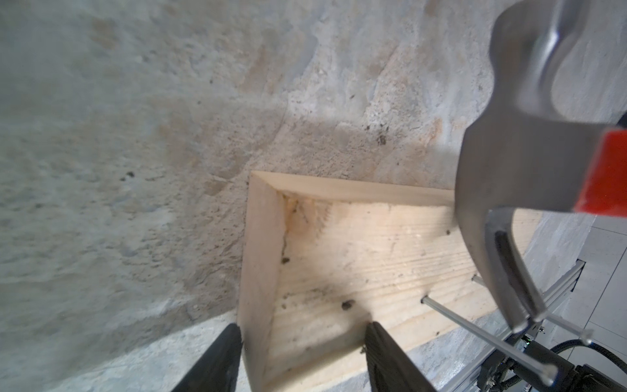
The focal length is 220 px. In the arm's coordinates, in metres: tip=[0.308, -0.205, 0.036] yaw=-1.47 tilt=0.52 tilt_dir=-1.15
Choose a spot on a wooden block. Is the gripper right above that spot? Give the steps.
Wooden block: pixel (351, 248)
Going straight down, the gripper lands at: (304, 329)
Error right in the image ≈ 0.008 m
Error up in the image ≈ 0.042 m
Image right, in the arm's axes = (cos(yaw), sin(yaw)) = (cos(-1.47), sin(-1.47)) = (0.101, -0.995)
Image up, in the arm's axes = (-sin(yaw), cos(yaw)) = (0.995, 0.101)
Move = error right × image right + error up × image up = 0.008 × (0.101, -0.995) + 0.042 × (0.995, 0.101) = (0.043, -0.004) m
Target = tip + move = (0.308, -0.205) + (0.043, -0.004) = (0.351, -0.209) m
Length of the move = √(0.043² + (-0.004)²) = 0.043 m
Lined up (within 0.02 m)? 0.043 ≥ 0.02, so no
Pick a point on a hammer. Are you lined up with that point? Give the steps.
Hammer: pixel (536, 161)
Going straight down, the gripper lands at: (304, 329)
Error right in the image ≈ 0.061 m
Error up in the image ≈ 0.069 m
Image right, in the arm's axes = (cos(yaw), sin(yaw)) = (cos(-1.47), sin(-1.47)) = (0.101, -0.995)
Image up, in the arm's axes = (-sin(yaw), cos(yaw)) = (0.995, 0.101)
Move = error right × image right + error up × image up = 0.061 × (0.101, -0.995) + 0.069 × (0.995, 0.101) = (0.075, -0.054) m
Target = tip + move = (0.308, -0.205) + (0.075, -0.054) = (0.383, -0.259) m
Length of the move = √(0.075² + (-0.054)²) = 0.092 m
Lined up (within 0.02 m)? 0.092 ≥ 0.02, so no
